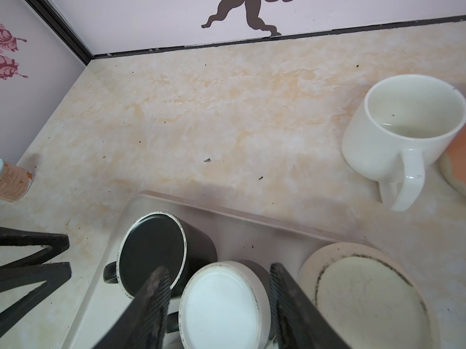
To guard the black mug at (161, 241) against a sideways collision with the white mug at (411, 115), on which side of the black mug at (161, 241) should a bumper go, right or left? right
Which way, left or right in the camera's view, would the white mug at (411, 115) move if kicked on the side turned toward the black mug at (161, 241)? right
